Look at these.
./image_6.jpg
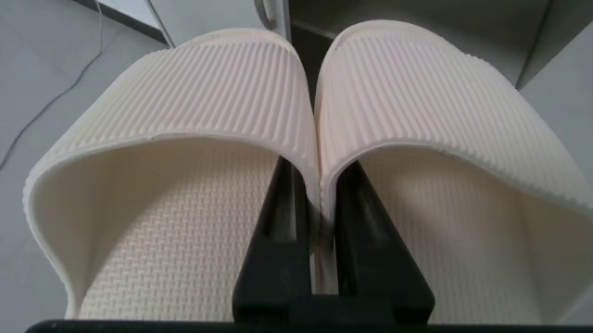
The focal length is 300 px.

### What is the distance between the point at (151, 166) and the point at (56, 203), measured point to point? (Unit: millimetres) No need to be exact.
Approximately 58 mm.

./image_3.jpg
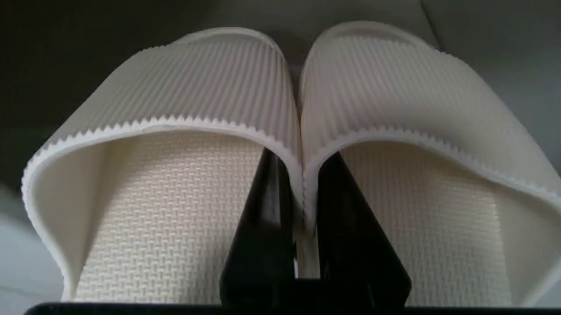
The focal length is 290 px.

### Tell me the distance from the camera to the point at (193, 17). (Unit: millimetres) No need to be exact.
Approximately 328 mm.

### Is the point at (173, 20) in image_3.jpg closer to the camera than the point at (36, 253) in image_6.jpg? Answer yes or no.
Yes.

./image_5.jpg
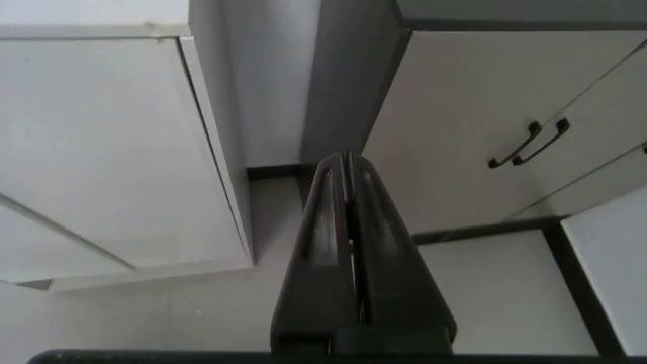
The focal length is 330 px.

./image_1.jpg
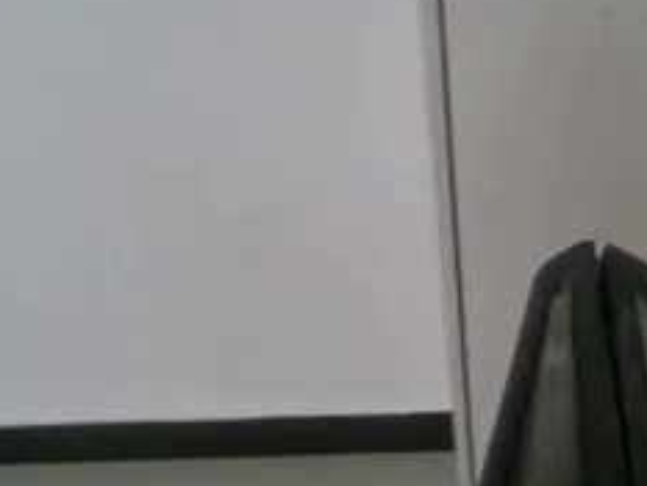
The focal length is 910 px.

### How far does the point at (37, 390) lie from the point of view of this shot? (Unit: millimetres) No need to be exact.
Approximately 1167 mm.

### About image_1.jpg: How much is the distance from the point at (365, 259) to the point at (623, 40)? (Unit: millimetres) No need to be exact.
Approximately 540 mm.

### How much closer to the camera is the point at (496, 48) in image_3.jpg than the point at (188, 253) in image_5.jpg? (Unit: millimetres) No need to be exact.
510 mm.

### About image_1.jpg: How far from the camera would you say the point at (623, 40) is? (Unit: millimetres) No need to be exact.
Approximately 460 mm.

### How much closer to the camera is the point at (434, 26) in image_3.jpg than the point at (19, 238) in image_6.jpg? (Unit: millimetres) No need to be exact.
649 mm.

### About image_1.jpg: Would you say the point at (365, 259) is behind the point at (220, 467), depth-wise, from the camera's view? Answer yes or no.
No.

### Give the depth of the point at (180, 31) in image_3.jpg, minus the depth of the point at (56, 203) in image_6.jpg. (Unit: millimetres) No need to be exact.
170 mm.

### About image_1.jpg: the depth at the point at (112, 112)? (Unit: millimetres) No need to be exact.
Approximately 898 mm.

